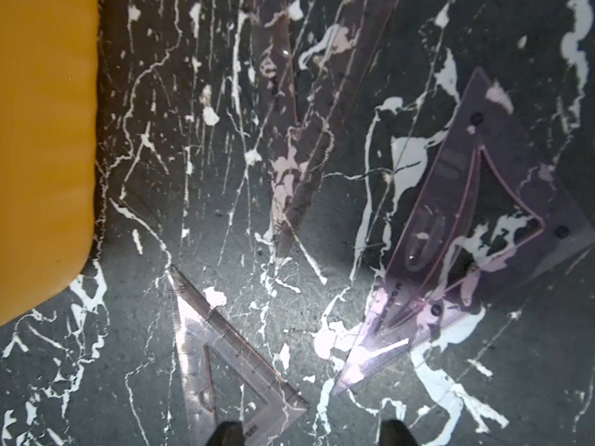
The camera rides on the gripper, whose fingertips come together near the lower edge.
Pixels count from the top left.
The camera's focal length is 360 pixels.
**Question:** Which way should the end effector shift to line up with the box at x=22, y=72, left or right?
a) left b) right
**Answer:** a)

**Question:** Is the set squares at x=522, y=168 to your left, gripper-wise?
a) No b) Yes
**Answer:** a)

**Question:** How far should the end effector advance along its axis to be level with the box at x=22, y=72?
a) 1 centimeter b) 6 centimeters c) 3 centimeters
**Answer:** b)

